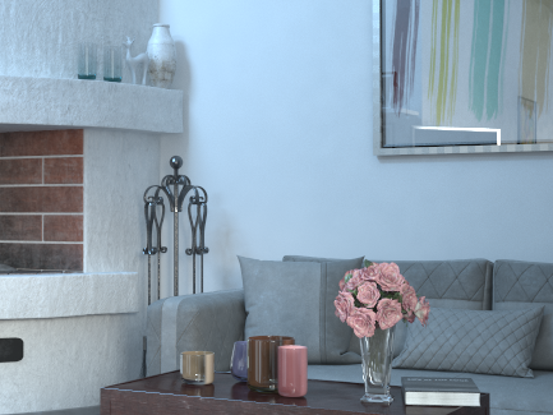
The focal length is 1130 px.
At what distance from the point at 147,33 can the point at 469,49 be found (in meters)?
1.72

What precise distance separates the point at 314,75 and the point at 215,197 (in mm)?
823

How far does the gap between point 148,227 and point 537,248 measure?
182 centimetres

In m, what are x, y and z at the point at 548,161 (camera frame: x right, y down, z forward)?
(1.21, -0.21, 5.13)

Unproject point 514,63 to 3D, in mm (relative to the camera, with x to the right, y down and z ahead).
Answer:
(1064, -650, 5161)

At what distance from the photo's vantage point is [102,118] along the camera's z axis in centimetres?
548

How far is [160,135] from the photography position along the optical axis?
6.02 meters

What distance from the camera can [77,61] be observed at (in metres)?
5.57

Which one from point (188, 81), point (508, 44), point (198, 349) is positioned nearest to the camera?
point (198, 349)

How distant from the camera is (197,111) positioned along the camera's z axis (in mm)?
5917

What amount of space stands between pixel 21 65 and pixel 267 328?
1864mm

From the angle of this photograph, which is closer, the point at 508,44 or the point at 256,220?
the point at 508,44

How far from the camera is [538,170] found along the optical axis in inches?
203

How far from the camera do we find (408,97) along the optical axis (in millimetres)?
5378

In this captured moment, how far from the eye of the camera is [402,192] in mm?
5424

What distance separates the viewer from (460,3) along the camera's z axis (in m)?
5.27

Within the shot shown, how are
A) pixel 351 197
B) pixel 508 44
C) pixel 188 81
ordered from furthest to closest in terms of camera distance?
pixel 188 81 → pixel 351 197 → pixel 508 44

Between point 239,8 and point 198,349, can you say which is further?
point 239,8

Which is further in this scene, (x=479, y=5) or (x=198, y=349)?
(x=479, y=5)

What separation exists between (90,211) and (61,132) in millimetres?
425

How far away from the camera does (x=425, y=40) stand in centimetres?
534

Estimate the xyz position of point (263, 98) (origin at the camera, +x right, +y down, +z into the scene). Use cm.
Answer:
(-7, -55, 575)

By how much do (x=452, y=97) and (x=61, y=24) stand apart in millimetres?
1924
